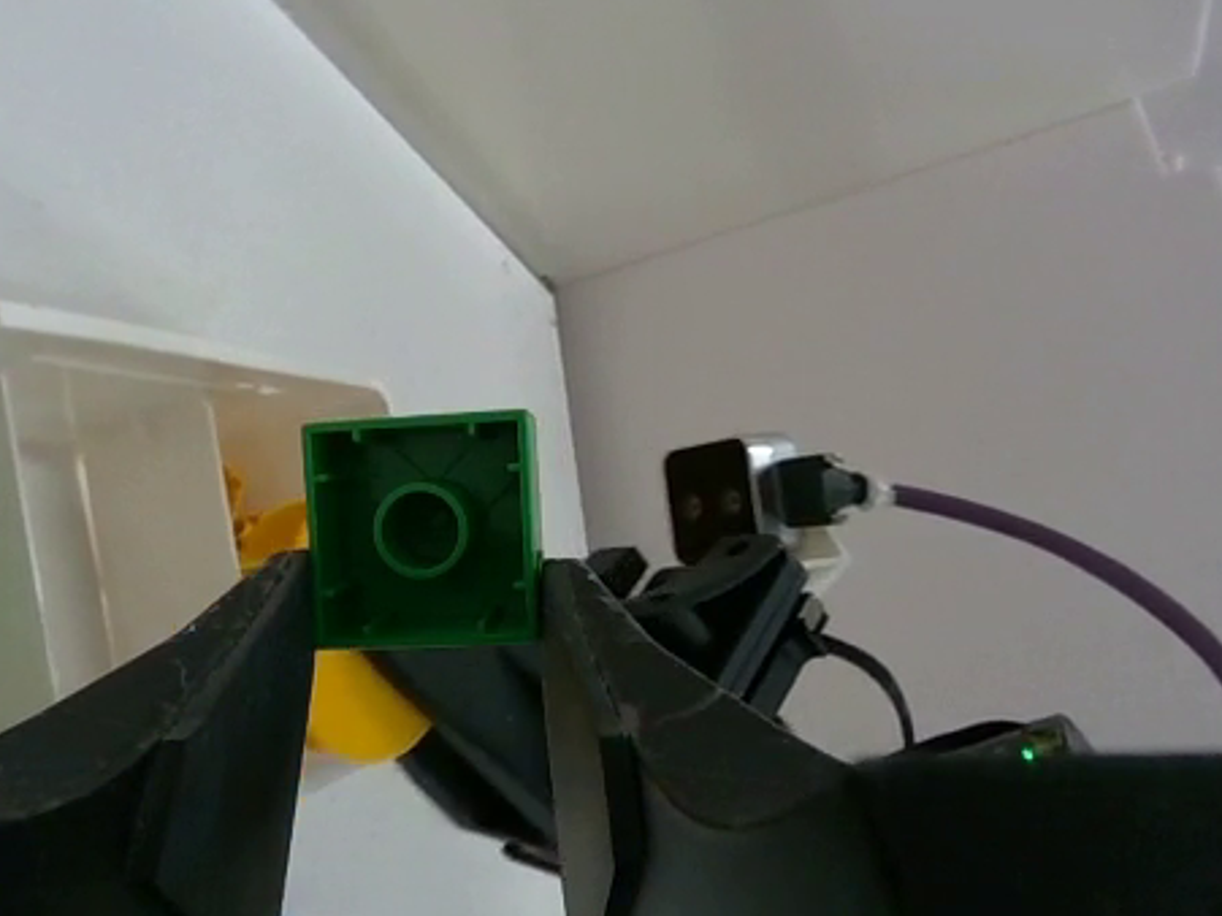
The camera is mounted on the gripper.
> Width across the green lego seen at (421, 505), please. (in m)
0.031
